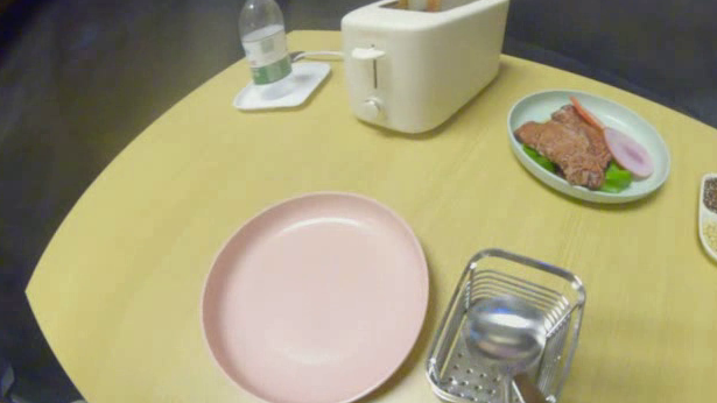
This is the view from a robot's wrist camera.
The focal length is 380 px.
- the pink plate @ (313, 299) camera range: 0.334 metres.
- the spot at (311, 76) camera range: 0.614 metres.
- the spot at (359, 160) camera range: 0.451 metres.
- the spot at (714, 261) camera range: 0.260 metres.
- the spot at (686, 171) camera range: 0.354 metres.
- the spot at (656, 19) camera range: 0.413 metres.
